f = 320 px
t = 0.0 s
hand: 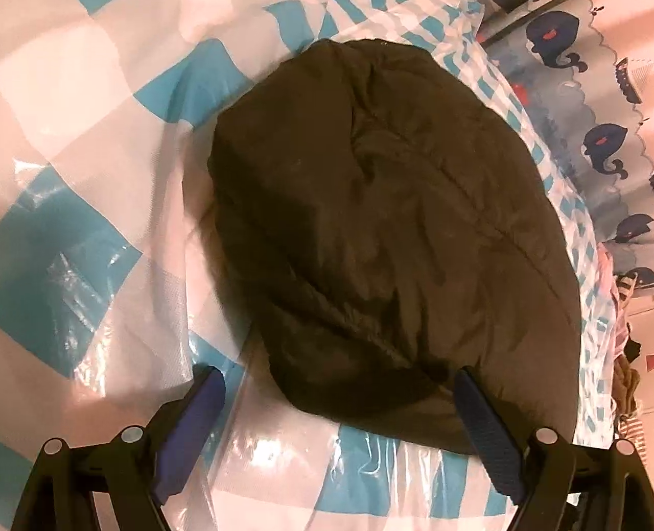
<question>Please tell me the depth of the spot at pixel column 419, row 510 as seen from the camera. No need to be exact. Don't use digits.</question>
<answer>Sixteen centimetres</answer>
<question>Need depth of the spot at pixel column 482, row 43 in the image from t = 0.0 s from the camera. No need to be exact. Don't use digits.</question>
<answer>Seventy-one centimetres</answer>
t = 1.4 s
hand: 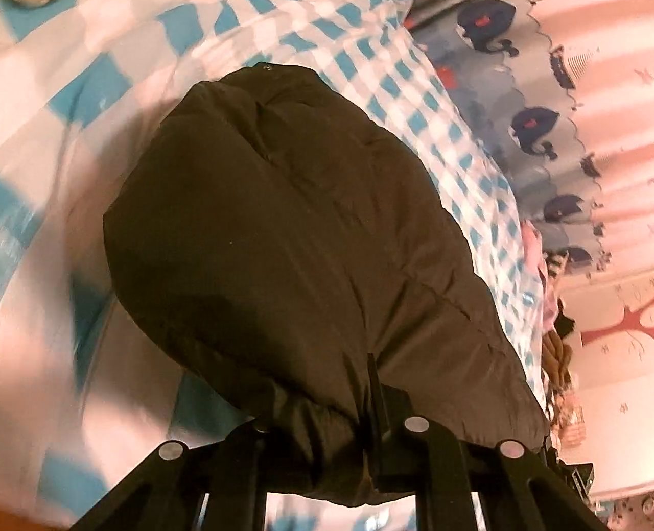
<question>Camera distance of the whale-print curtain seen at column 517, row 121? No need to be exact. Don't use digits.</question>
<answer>Ninety-two centimetres</answer>
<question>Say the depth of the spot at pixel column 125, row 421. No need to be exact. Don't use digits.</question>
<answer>Twelve centimetres</answer>
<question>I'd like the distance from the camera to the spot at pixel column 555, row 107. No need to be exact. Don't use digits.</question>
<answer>Eighty-one centimetres</answer>
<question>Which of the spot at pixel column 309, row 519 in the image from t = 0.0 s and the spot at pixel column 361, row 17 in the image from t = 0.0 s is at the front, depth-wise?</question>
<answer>The spot at pixel column 309, row 519 in the image from t = 0.0 s</answer>
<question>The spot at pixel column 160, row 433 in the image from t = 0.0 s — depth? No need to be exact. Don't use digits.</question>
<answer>Six centimetres</answer>
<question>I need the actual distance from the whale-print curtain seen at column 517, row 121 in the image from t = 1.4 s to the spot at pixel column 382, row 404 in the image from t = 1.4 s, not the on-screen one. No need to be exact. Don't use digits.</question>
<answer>One hundred twenty-two centimetres</answer>
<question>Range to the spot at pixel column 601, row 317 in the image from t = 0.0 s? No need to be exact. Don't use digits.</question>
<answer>Eighty-three centimetres</answer>
